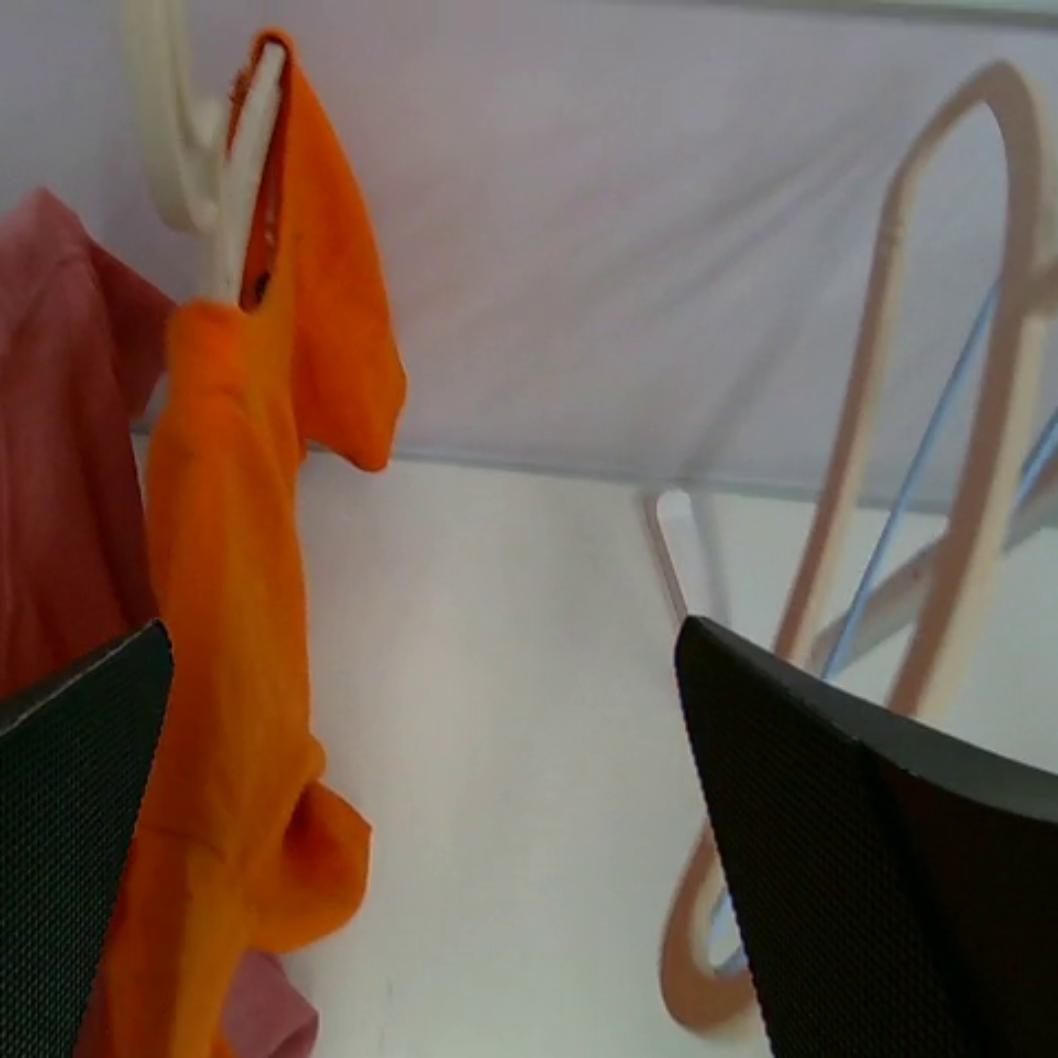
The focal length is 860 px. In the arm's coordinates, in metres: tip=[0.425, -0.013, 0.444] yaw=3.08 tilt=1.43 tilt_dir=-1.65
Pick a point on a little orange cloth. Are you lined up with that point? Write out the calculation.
Little orange cloth: at (250, 858)
Going straight down, the gripper lands at: (366, 935)
Error right in the picture ~ -0.034 m
Error up in the picture ~ -0.023 m (measured in the arm's xy plane; from this camera angle, the point appears above the landing spot)
Picture right, in the arm's axes = (cos(yaw), sin(yaw)) = (cos(3.08), sin(3.08)) = (-0.998, 0.062)
Picture up, in the arm's axes = (-sin(yaw), cos(yaw)) = (-0.062, -0.998)
Move = error right * picture right + error up * picture up = -0.034 * (-0.998, 0.062) + (-0.023) * (-0.062, -0.998) = (0.035, 0.021) m
Target = tip + move = (0.425, -0.013) + (0.035, 0.021) = (0.460, 0.008) m
Length of the move = sqrt(0.035**2 + 0.021**2) = 0.041 m
Lined up (within 0.02 m)? 0.041 >= 0.02, so no
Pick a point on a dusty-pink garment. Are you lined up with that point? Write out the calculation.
Dusty-pink garment: at (49, 325)
Going straight down, the gripper lands at: (366, 935)
Error right in the picture ~ -0.133 m
Error up in the picture ~ 0.175 m
Picture right, in the arm's axes = (cos(yaw), sin(yaw)) = (cos(3.08), sin(3.08)) = (-0.998, 0.062)
Picture up, in the arm's axes = (-sin(yaw), cos(yaw)) = (-0.062, -0.998)
Move = error right * picture right + error up * picture up = -0.133 * (-0.998, 0.062) + 0.175 * (-0.062, -0.998) = (0.122, -0.183) m
Target = tip + move = (0.425, -0.013) + (0.122, -0.183) = (0.547, -0.196) m
Length of the move = sqrt(0.122**2 + (-0.183)**2) = 0.220 m
Lined up (within 0.02 m)? 0.220 >= 0.02, so no
